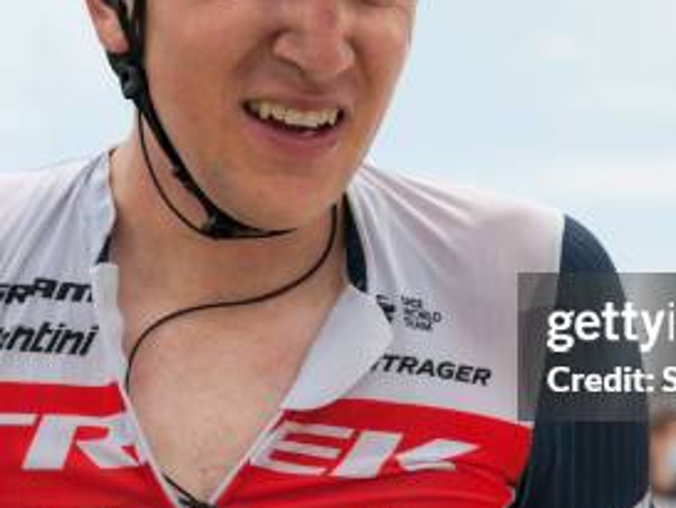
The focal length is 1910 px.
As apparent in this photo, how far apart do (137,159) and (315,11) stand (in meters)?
0.66

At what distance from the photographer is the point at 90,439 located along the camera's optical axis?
3.29 metres

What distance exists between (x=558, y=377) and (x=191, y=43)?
0.90 metres

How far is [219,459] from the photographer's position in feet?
10.9

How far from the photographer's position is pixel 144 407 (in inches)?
132

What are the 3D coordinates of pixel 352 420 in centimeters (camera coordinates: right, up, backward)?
(3, -29, -337)

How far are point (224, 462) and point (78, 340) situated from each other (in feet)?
1.11

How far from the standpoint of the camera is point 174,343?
3415mm

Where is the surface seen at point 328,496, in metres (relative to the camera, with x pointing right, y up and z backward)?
(-0.02, -0.42, -3.32)

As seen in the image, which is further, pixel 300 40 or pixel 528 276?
pixel 528 276

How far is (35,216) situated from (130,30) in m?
0.39

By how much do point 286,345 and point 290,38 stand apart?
633 mm

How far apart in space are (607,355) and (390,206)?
504 mm

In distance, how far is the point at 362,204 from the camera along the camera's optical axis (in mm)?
3622

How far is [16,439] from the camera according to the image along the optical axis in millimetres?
3276

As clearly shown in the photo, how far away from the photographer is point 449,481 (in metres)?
3.36

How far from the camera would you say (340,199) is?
3572 mm

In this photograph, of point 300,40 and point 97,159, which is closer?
point 300,40

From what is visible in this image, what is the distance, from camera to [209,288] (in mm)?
3474

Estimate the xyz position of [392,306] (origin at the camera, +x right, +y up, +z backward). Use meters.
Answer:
(0.10, -0.09, -3.50)
